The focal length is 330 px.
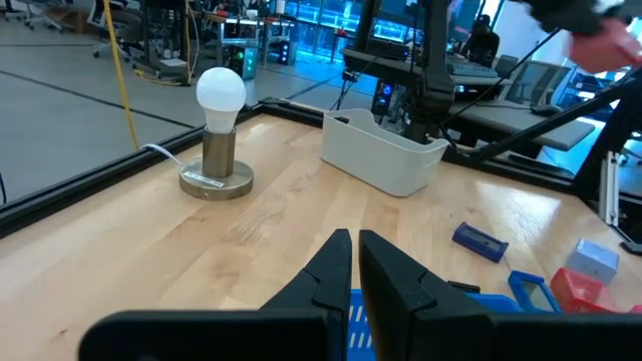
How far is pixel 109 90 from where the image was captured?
3414 mm

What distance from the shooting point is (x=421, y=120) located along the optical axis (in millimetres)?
711

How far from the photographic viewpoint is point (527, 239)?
1.581ft

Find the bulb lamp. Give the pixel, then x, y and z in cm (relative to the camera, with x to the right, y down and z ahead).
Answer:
(219, 131), at (-13.1, -6.6, 40.7)

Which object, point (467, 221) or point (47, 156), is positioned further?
point (47, 156)

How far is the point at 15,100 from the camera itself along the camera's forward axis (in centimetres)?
269.8

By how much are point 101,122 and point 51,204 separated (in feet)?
9.283

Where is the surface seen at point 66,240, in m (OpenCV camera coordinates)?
(-0.241, 0.052, 0.302)

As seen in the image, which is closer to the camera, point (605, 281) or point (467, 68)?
point (605, 281)

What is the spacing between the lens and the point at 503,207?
572 mm

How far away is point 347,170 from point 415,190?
11.9 cm

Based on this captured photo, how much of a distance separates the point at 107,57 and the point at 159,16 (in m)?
1.301

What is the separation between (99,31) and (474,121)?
5867mm

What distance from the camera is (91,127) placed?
2512mm

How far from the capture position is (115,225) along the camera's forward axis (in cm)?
33.3

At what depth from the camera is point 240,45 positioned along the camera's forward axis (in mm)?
3957

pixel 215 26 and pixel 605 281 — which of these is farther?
pixel 215 26

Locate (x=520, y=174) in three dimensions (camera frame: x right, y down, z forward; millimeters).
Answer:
(436, -21, 716)
